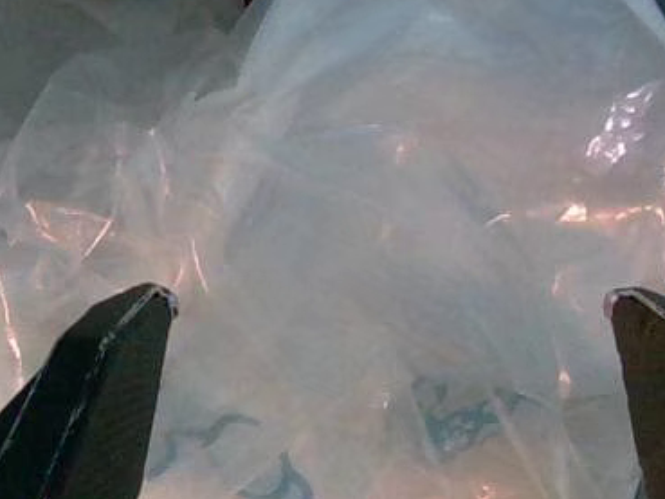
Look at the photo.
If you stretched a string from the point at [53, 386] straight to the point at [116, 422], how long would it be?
1.1 centimeters
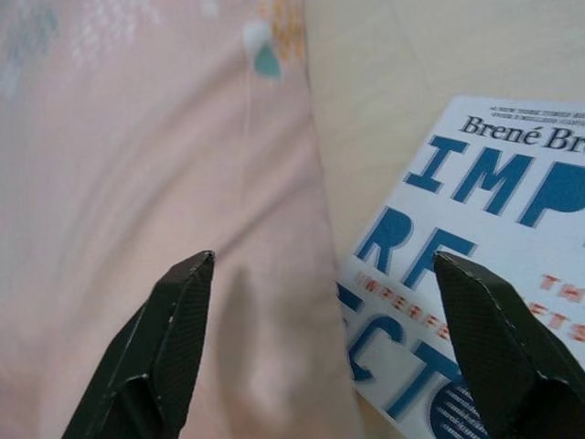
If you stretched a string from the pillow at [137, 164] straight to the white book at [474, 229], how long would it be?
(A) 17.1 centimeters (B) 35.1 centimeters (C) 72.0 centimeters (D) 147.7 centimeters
A
